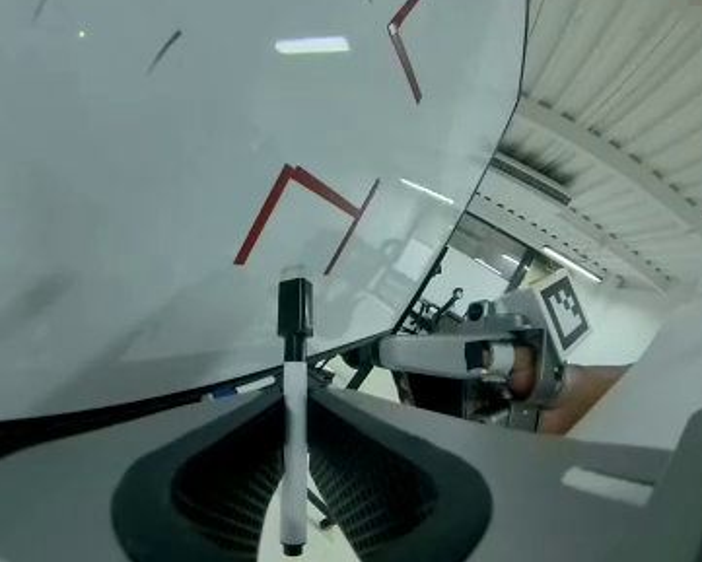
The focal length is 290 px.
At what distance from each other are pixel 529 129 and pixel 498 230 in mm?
2396

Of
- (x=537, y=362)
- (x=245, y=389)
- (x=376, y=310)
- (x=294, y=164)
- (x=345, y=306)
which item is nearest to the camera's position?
(x=294, y=164)

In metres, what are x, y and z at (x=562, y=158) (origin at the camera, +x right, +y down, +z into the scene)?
(2.552, -1.356, 3.001)

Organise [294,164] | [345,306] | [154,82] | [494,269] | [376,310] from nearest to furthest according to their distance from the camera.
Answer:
1. [154,82]
2. [294,164]
3. [345,306]
4. [376,310]
5. [494,269]

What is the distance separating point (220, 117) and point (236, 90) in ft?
0.055

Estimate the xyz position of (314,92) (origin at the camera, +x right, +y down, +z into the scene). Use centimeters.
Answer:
(-2.1, -12.3, 16.7)

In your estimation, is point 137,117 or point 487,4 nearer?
point 137,117

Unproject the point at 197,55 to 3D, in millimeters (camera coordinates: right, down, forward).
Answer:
(-66, -102, 97)

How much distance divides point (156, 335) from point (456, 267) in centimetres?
550.2

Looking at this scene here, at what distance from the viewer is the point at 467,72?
36.5 centimetres

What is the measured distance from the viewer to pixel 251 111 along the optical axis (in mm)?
139

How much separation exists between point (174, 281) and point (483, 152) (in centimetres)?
82.0

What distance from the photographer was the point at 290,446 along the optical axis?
11.1 cm

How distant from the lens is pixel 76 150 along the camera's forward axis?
79mm

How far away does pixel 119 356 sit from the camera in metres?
0.152

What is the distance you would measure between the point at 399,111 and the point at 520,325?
0.228 m

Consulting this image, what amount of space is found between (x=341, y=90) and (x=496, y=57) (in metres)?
0.477

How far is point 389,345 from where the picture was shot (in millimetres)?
233

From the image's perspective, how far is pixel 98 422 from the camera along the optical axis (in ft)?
0.504

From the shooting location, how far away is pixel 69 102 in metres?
0.066

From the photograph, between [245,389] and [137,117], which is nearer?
[137,117]

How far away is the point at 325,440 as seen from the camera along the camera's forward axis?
0.340 feet

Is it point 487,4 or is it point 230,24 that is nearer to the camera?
point 230,24
